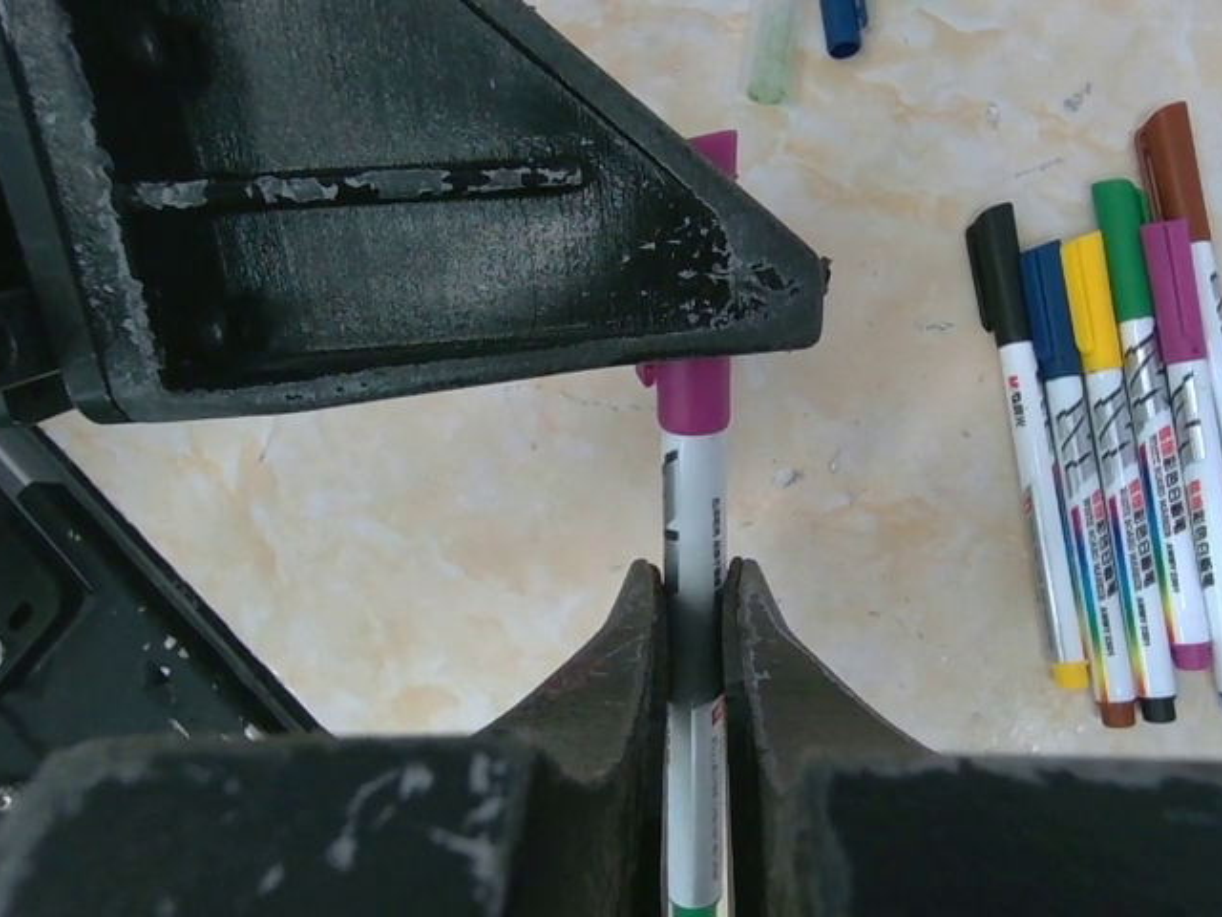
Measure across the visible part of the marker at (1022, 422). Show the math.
True size ≈ 13.9 cm
Opposite edges: (987, 208), (1067, 688)
Apparent size = √((1067 − 987)² + (688 − 208)²) = 487 px
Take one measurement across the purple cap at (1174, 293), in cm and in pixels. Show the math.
True size ≈ 3.9 cm
Opposite edges: (1162, 221), (1185, 359)
Apparent size = √((1185 − 1162)² + (359 − 221)²) = 140 px
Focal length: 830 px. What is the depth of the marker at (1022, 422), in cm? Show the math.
Distance from the camera = focal length × true size ÷ apparent size = 830 × 13.9 ÷ 487 = 23.7 cm
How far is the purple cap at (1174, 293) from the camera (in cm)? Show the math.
Distance from the camera = focal length × true size ÷ apparent size = 830 × 3.9 ÷ 140 = 23.1 cm
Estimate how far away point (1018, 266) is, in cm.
24.0
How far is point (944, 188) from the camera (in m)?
0.25
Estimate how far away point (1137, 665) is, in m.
0.23
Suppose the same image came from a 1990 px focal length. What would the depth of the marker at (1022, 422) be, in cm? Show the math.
Distance from the camera = focal length × true size ÷ apparent size = 1990 × 13.9 ÷ 487 = 56.8 cm
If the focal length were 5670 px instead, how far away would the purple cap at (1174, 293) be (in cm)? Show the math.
Distance from the camera = focal length × true size ÷ apparent size = 5670 × 3.9 ÷ 140 = 157.9 cm
